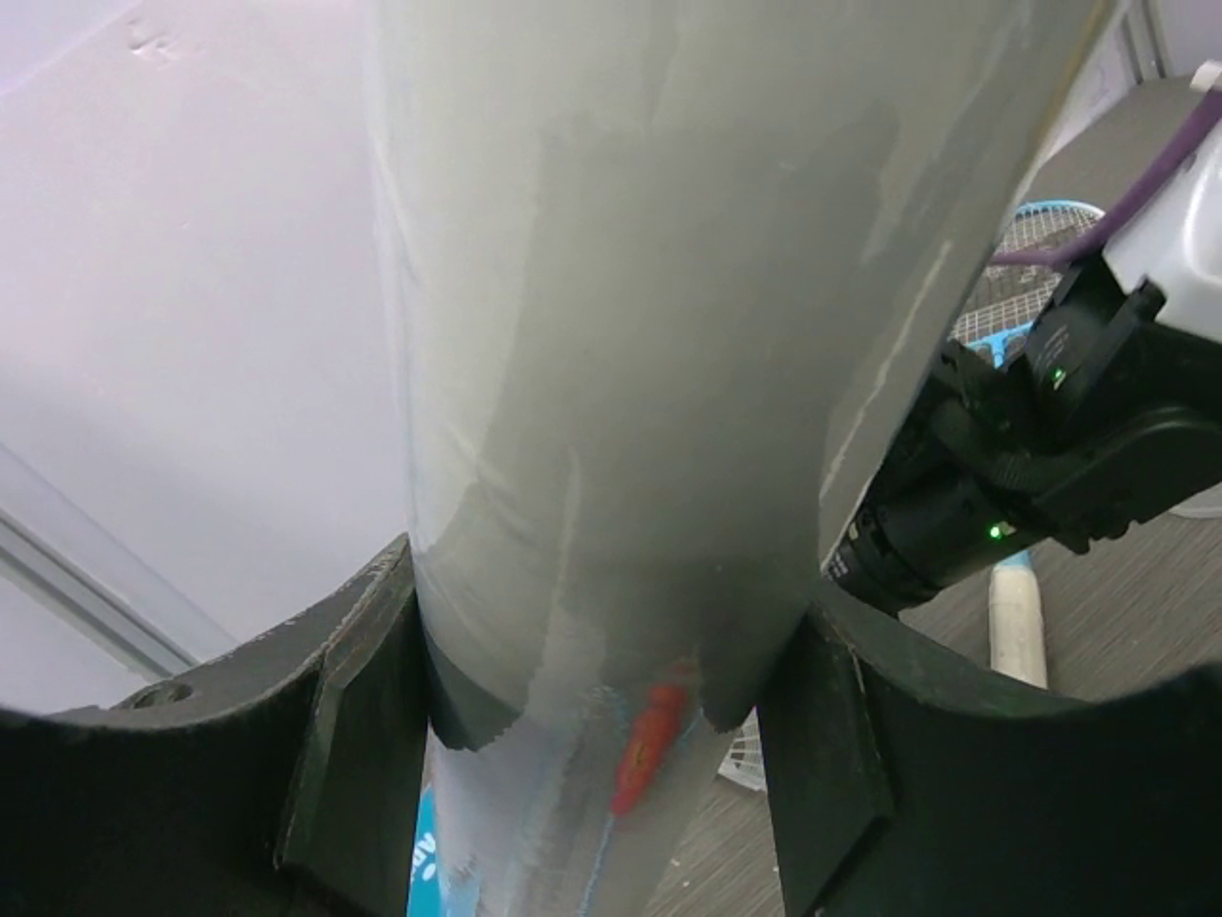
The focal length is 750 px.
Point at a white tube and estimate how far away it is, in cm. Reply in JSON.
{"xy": [1016, 619], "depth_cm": 39.2}
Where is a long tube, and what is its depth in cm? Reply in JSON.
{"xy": [690, 230], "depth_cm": 6.1}
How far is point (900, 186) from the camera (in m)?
0.060
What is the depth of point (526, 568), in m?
0.087
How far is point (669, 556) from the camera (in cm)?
8.4
